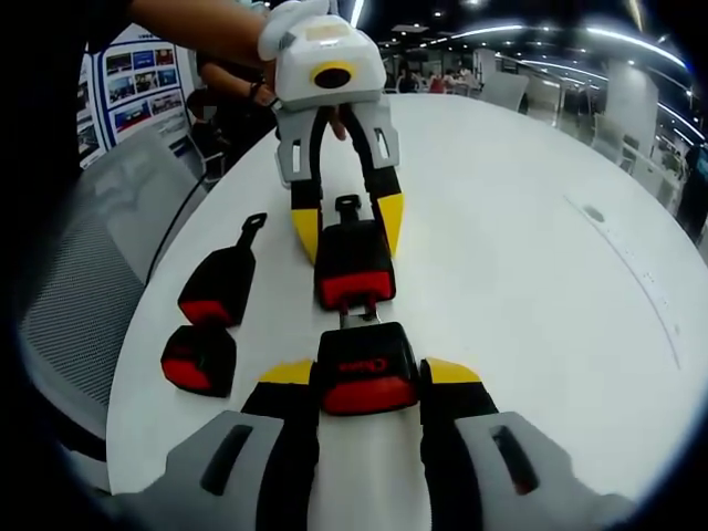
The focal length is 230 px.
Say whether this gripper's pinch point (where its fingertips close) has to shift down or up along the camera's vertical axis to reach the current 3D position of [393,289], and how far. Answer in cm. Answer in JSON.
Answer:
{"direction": "up", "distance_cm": 4.4}

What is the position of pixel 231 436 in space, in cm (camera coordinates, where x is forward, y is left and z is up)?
(4.6, 3.8, -5.1)

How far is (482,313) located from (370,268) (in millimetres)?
84

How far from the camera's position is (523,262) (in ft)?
0.558

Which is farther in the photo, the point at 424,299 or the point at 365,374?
the point at 424,299

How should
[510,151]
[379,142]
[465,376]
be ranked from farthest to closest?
[510,151], [379,142], [465,376]

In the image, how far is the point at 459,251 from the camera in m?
0.189

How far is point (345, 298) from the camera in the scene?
15.0cm

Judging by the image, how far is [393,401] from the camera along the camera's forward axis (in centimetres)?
9.5

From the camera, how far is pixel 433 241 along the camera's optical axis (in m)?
0.201

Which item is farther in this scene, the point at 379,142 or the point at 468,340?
the point at 379,142

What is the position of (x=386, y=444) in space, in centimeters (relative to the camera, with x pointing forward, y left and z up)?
(9.3, -1.3, -9.3)

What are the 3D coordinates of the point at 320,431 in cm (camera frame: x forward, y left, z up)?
(10.1, 2.2, -9.1)

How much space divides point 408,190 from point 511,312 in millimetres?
188

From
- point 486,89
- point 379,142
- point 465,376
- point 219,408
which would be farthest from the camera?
point 486,89

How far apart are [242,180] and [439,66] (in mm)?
5416

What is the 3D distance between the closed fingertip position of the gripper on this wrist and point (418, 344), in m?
0.034

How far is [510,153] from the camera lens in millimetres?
370

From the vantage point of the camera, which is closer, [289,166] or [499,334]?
[499,334]

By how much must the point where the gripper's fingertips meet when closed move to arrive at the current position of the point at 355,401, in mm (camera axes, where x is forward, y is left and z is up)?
(-31, 7, -2)

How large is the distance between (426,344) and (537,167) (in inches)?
16.40

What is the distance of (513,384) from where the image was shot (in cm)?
10.3

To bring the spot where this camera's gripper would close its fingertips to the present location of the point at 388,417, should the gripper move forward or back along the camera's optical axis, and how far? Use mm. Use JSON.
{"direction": "back", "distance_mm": 21}

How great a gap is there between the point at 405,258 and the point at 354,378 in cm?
11.4

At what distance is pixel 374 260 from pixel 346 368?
0.071m

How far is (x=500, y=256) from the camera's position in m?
0.179

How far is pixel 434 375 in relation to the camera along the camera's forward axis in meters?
0.088
